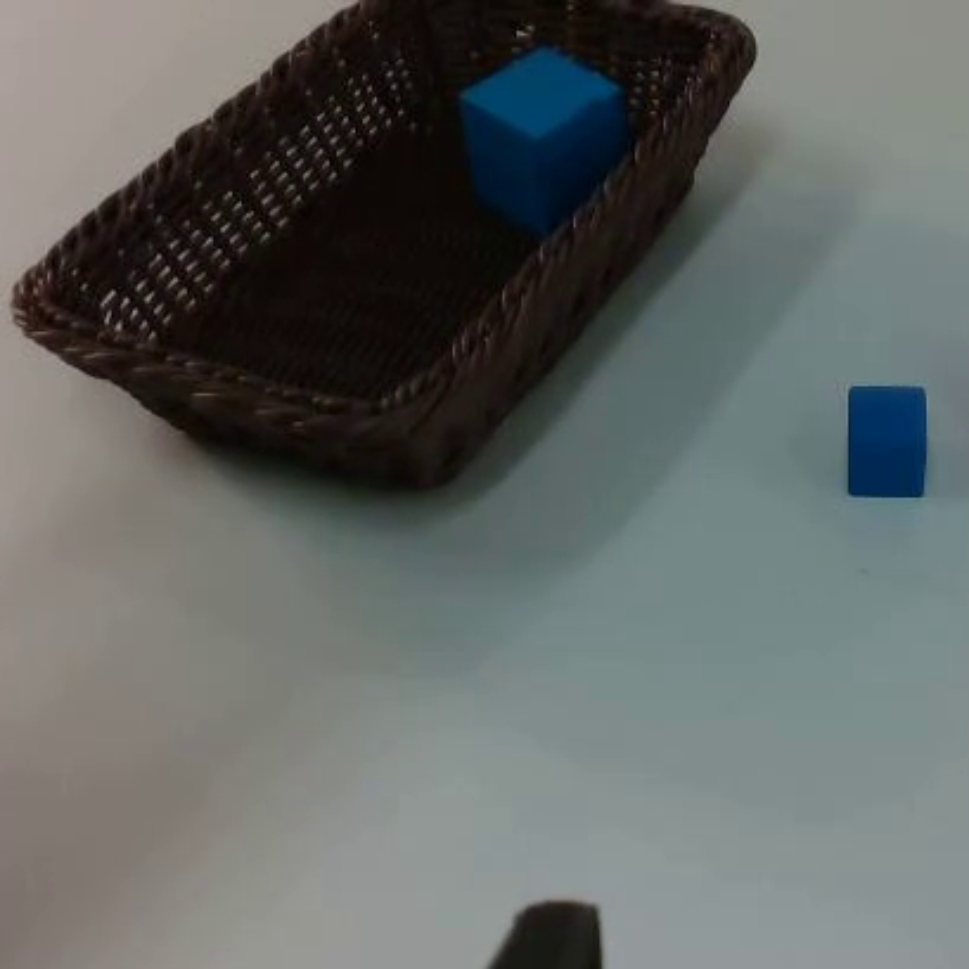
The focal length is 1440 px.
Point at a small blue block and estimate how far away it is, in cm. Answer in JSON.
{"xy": [887, 415], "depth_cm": 52.4}
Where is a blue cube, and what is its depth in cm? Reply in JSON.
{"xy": [546, 124], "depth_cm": 59.1}
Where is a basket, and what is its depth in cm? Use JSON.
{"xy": [302, 290], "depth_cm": 62.1}
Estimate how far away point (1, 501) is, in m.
0.564
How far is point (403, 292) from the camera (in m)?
0.616
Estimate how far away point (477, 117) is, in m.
0.606
